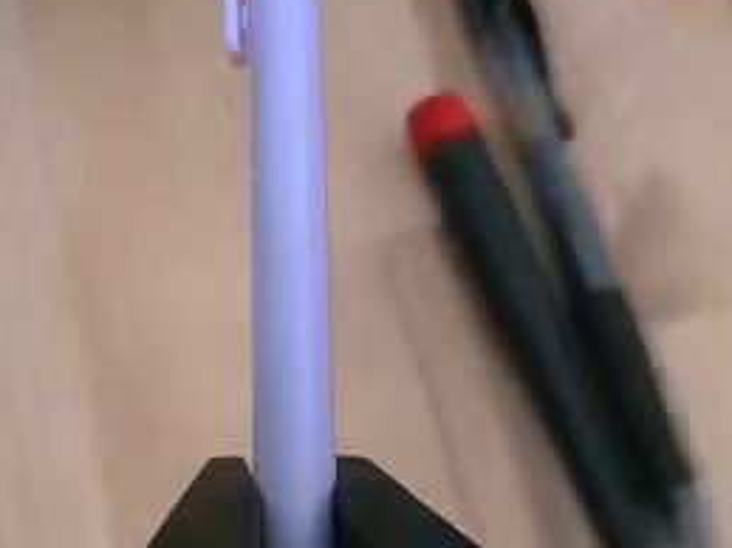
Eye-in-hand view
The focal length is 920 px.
Is the pale lilac pen located at (284, 249) nearer the camera than the surface at (552, 210) is?
=> yep
The surface at (315, 221) nearer to the lens than the surface at (597, 29)?
=> yep
What's the camera depth reading for the surface at (575, 286)? Round it. Tell me briefly.
=> Maybe 7 in.
Find the depth of the surface at (546, 117). Round it. Tell me briefly.
=> 8 in, roughly.
Would the surface at (676, 43) be more than 20 in from the camera in this shot?
=> nope
